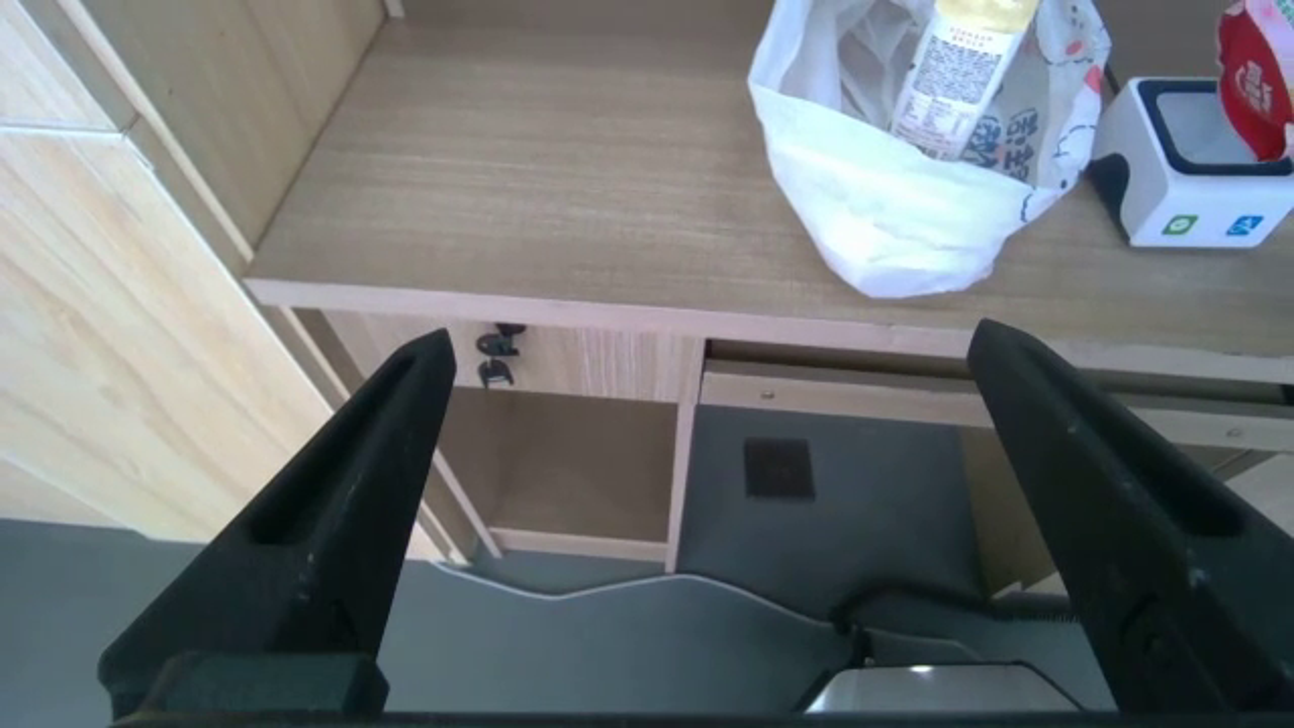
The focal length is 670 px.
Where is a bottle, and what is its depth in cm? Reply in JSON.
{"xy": [967, 47], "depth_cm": 42.2}
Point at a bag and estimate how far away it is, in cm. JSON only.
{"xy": [910, 219], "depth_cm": 41.5}
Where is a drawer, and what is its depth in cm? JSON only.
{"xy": [591, 362], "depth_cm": 51.8}
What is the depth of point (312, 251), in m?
0.46
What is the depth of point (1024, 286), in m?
0.46
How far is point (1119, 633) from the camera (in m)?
0.09
